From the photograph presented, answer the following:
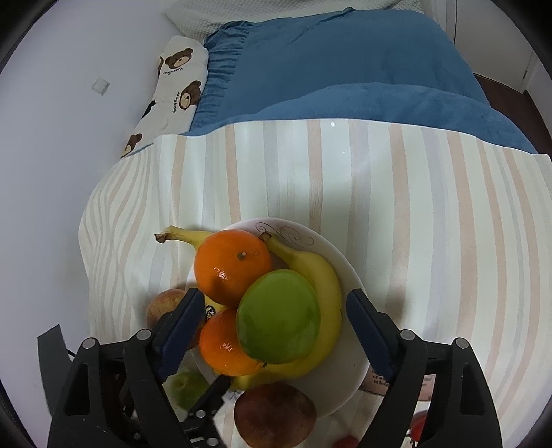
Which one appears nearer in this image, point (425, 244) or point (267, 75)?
point (425, 244)

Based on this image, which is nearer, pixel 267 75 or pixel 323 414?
pixel 323 414

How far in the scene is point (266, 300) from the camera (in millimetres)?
112

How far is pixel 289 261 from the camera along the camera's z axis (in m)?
0.164

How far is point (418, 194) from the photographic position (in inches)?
5.54

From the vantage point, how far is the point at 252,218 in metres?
0.192

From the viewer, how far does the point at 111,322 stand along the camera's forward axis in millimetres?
246

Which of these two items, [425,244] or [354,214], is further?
[354,214]

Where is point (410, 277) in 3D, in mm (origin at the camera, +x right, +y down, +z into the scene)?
(100, 32, 133)

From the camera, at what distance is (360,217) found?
0.531ft

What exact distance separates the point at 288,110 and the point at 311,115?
2.5 cm

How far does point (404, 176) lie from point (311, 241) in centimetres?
9.6

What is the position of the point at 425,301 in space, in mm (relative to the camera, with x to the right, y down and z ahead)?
(110, 50, 123)

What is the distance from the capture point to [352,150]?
168mm

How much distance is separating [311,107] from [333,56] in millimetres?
676

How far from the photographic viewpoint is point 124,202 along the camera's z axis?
0.262 m

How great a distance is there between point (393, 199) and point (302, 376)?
6.52 inches

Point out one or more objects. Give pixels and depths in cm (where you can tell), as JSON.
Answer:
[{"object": "white wall", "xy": [52, 138]}, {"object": "blue blanket", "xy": [345, 69], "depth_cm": 53.5}]
